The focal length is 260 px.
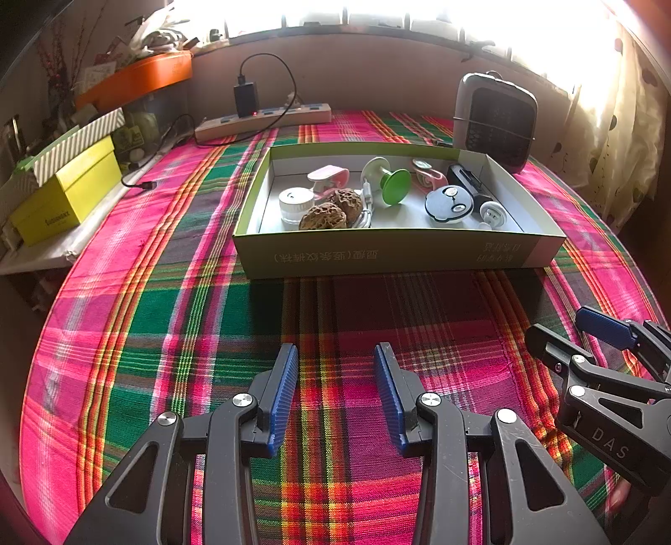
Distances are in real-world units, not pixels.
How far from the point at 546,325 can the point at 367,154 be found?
221 mm

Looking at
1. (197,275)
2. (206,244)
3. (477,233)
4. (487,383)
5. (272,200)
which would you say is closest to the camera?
(487,383)

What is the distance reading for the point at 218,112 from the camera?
0.473 m

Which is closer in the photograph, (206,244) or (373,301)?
(373,301)

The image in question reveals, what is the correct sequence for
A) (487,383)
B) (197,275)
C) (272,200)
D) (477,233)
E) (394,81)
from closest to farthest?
1. (487,383)
2. (477,233)
3. (197,275)
4. (272,200)
5. (394,81)

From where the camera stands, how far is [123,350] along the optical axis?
0.408 feet

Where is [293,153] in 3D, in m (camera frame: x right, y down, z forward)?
(-0.041, -0.131, 0.231)

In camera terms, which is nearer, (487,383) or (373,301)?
(487,383)

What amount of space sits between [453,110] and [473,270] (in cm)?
55.4

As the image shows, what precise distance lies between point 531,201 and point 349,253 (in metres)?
0.183

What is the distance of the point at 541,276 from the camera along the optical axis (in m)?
0.162

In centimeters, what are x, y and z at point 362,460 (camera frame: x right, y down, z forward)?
(1.2, 7.7, 9.4)

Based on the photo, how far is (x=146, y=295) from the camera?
0.153m

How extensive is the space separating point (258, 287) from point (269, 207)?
0.085 m

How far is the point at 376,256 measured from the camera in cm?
14.7

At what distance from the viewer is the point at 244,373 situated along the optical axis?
122 millimetres

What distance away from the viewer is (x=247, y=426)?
0.067 meters

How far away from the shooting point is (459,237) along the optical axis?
0.138m

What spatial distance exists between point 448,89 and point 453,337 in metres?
0.616

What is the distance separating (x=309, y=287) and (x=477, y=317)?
0.346 feet

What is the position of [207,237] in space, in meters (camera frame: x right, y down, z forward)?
(-0.105, -0.039, 0.191)

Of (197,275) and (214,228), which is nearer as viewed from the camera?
(197,275)

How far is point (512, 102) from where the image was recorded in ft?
0.671
